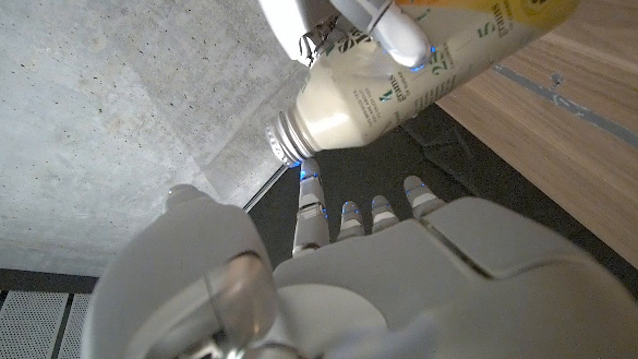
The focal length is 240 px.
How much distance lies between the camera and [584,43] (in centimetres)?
22.1

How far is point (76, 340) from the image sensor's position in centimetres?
93.3

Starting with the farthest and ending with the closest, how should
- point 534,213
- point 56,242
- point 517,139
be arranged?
point 56,242 > point 534,213 > point 517,139

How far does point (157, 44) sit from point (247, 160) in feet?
1.550

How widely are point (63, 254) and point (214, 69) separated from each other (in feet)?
3.241

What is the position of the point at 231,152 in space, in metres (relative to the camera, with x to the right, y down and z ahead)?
(-0.348, -0.099, 0.945)

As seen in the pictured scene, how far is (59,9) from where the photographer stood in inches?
20.47

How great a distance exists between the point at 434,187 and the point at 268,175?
688 millimetres

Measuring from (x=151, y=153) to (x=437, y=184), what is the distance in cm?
90.7

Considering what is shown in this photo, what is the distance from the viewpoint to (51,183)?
29.77 inches

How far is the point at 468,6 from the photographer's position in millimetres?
140

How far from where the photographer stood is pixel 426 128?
0.673 m

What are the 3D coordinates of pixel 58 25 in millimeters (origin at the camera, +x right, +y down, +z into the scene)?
(-609, -330, 534)

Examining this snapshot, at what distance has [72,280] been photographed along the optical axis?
3.414 feet

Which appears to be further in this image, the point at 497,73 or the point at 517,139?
the point at 517,139

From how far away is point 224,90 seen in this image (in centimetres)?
77.5

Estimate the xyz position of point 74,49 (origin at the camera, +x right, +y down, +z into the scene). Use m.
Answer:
(-0.609, -0.297, 0.572)

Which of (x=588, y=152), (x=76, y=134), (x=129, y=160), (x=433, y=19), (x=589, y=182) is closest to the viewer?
(x=433, y=19)

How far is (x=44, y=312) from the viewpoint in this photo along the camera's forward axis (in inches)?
36.11

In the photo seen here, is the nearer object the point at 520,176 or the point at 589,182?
the point at 589,182

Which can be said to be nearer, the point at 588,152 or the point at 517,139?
the point at 588,152

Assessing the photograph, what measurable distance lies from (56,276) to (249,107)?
111.8 centimetres

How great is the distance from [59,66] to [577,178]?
1072mm
